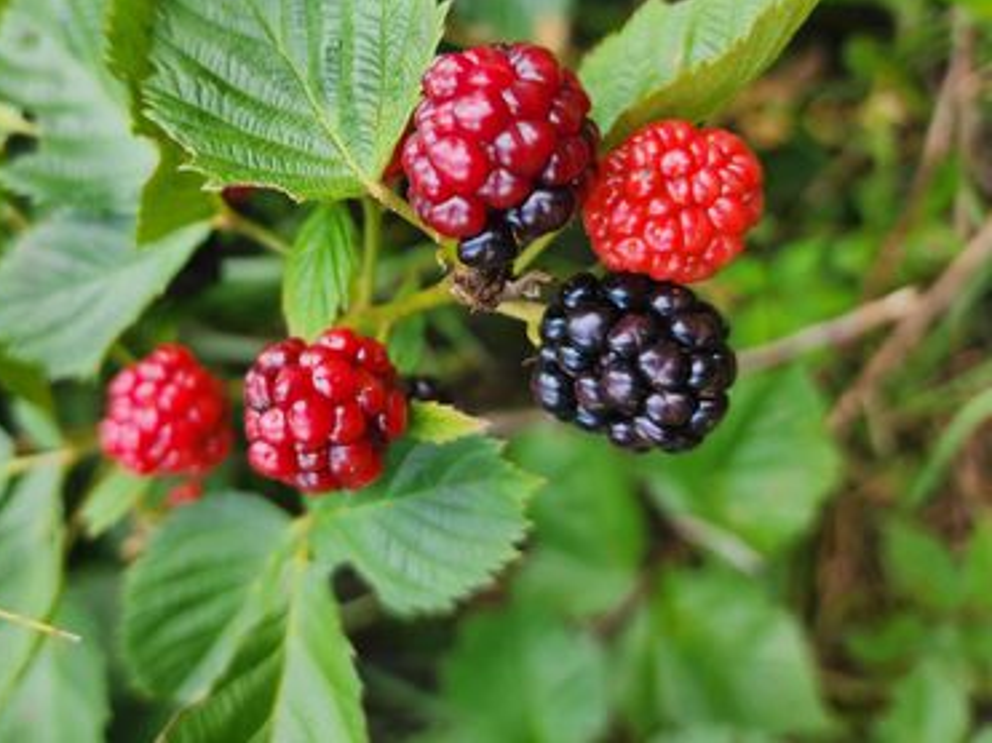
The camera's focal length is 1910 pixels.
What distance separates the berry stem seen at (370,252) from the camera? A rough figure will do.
Approximately 8in.
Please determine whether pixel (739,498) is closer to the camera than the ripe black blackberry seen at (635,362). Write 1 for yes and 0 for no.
0
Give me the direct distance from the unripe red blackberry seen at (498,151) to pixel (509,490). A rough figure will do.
The distance is about 2in.
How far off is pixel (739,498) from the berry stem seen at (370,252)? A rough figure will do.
Somewhere around 4in.
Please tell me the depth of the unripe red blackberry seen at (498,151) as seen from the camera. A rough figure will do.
Estimated at 7in.
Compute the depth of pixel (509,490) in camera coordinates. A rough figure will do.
Pixel (509,490) sits about 8in away.
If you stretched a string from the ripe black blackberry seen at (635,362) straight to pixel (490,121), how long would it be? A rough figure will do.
Roughly 1in.
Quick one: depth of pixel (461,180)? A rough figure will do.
Around 7in.
